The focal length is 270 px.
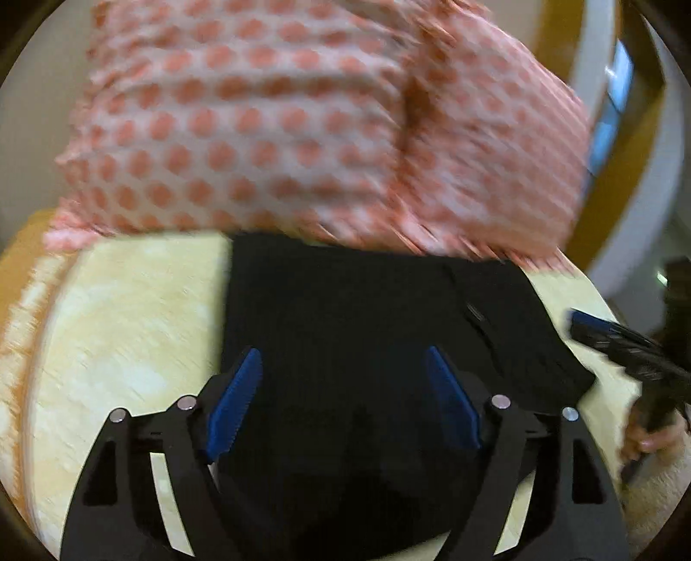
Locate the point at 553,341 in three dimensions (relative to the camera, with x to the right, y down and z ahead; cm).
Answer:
(22.5, 6.3, 21.5)

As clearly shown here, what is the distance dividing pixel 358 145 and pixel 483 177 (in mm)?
181

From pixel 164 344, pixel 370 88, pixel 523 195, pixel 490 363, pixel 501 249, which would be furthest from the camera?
pixel 501 249

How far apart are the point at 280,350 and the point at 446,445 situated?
0.398ft

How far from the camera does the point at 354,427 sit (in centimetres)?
13.7

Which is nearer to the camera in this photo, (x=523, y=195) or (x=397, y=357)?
(x=397, y=357)

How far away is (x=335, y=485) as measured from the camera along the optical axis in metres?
0.11

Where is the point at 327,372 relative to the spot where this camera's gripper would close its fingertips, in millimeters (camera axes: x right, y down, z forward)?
(-11, 20, 26)

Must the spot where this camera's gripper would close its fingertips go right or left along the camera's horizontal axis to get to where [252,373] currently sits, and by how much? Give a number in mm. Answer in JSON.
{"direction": "left", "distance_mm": 39}

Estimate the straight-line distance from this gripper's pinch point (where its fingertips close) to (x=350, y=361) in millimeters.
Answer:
39

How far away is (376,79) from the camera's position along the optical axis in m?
0.23

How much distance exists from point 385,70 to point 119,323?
36.4cm

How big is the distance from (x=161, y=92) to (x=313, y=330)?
27.6cm

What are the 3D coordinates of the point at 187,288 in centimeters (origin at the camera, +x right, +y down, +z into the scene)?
(-13.6, 0.4, 20.1)

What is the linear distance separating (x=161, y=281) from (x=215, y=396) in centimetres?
17.6

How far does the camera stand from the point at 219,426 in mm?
68

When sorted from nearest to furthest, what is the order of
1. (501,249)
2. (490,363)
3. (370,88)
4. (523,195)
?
(490,363) → (370,88) → (523,195) → (501,249)

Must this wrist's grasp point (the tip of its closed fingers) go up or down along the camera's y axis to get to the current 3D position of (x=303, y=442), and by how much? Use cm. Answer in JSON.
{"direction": "down", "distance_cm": 5.1}

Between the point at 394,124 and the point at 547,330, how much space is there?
0.995 feet

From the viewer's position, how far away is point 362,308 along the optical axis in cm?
19.5

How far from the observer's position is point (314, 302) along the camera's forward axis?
186mm

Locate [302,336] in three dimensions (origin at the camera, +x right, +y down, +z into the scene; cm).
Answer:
(-2.8, 3.4, 16.7)

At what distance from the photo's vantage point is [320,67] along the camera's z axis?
0.20 meters

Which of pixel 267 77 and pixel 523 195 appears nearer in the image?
pixel 267 77

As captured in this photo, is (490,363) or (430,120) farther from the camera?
(430,120)

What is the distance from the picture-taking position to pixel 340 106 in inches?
9.34

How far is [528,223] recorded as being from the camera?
34.4cm
